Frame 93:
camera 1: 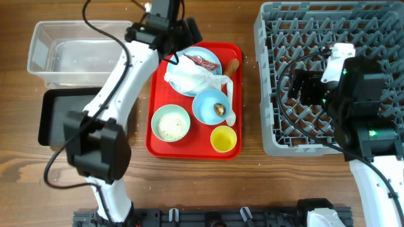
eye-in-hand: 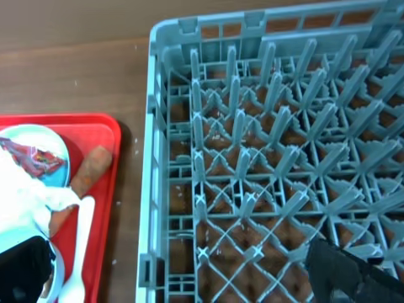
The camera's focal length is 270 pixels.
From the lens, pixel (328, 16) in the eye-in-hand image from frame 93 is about 16.3 inches away.
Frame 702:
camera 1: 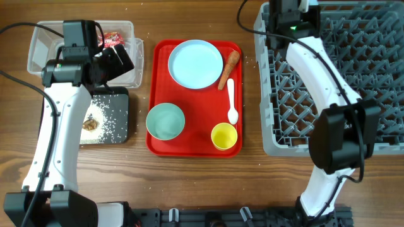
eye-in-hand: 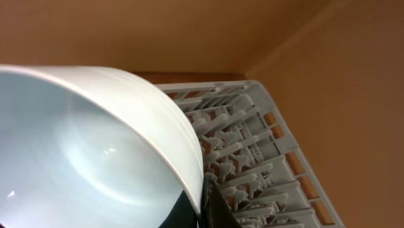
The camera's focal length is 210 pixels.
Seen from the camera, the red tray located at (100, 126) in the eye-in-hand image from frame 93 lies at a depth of 17.2 inches.
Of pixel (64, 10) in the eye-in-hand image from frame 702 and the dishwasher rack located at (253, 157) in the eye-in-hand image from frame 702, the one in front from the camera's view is pixel (64, 10) in the eye-in-hand image from frame 702.
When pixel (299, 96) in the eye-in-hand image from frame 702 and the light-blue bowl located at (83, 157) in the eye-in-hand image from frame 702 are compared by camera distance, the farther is pixel (299, 96) in the eye-in-hand image from frame 702.
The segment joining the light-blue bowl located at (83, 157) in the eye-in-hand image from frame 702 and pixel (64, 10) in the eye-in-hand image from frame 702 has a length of 7.0 inches.
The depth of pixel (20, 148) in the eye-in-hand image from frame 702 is 4.3 inches.
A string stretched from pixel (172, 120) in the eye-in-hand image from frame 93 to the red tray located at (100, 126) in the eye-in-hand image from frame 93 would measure 4.7 inches.
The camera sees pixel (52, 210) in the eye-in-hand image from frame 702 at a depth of 4.7 inches.
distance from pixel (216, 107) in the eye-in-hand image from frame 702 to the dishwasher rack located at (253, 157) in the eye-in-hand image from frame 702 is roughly 5.2 inches
